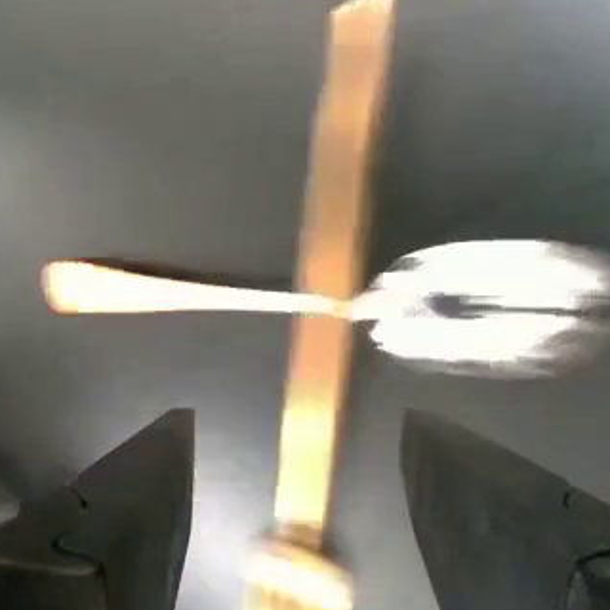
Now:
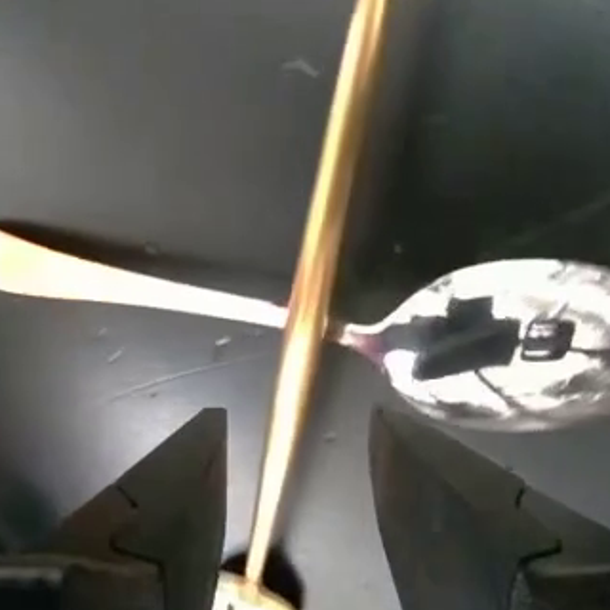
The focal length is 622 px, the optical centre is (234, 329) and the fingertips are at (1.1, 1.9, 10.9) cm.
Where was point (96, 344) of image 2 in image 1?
[153, 350]
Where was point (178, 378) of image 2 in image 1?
[220, 370]
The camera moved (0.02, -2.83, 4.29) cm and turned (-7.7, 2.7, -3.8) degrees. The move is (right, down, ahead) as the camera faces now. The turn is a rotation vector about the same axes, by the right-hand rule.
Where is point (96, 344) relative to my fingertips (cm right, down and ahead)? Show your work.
In image 1: (153, 350)
Lens distortion: small
Without the rotation = (153, 350) rotated by (7.7, -2.7, 3.8) degrees = (124, 260)
Parallax in y = 260 − 344 = -84 px
Pixels from centre = 260 − 329 = -69 px
Depth = (focal length × move down − pixels from centre × move ahead) / parallax = (622 × (-2.83) − (-69) × 4.29) / (-84) = (-1760.26 − (-296.01)) / (-84) = -1464.25 / (-84) = 17.4 cm
Right of the camera = (x − centre x) × depth / focal length = (96 − 234) × 17.4 / 622 = -3.9 cm
Down from the camera = (y − centre y) × depth / focal length = (344 − 329) × 17.4 / 622 = 0.4 cm
Offset = (right, down, depth) − fingertips = (-3.9, 0.4, 17.4) − (1.1, 1.9, 10.9) = (-5.0, -1.5, 6.5) cm
Between the fingers? no
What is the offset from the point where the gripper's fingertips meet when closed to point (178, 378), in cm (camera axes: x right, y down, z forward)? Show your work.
In image 1: (220, 370)
Lens distortion: small
Without the rotation = (220, 370) rotated by (7.7, -2.7, 3.8) degrees = (191, 284)
Parallax in y = 284 − 378 = -94 px
Pixels from centre = 284 − 329 = -45 px
Depth = (focal length × move down − pixels from centre × move ahead) / parallax = (622 × (-2.83) − (-45) × 4.29) / (-94) = (-1760.26 − (-193.05)) / (-94) = -1567.21 / (-94) = 16.7 cm
Right of the camera = (x − centre x) × depth / focal length = (178 − 234) × 16.7 / 622 = -1.5 cm
Down from the camera = (y − centre y) × depth / focal length = (378 − 329) × 16.7 / 622 = 1.3 cm
Offset = (right, down, depth) − fingertips = (-1.5, 1.3, 16.7) − (1.1, 1.9, 10.9) = (-2.6, -0.6, 5.8) cm
Between the fingers? no
